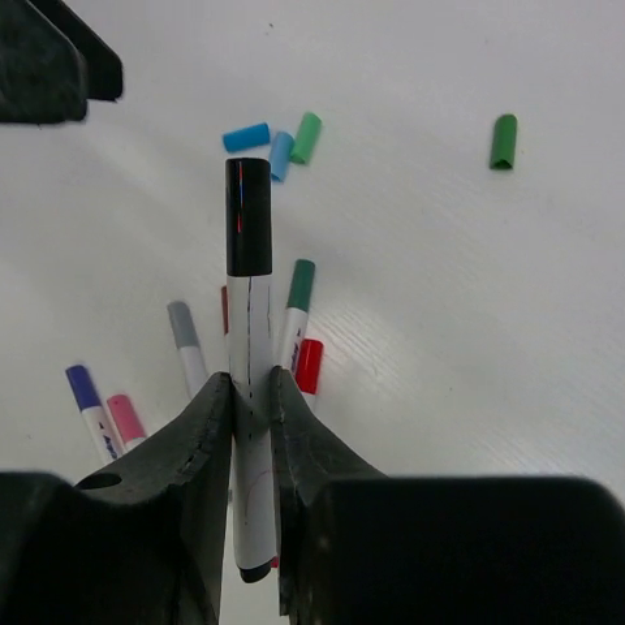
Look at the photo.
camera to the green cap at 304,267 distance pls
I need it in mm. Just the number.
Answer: 303
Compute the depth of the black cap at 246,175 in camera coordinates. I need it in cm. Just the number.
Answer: 13.2
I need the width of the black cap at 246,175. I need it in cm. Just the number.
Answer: 1.1
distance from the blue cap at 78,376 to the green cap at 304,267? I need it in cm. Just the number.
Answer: 15.5
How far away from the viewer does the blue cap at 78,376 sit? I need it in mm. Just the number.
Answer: 320
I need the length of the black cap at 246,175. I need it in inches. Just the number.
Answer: 1.2
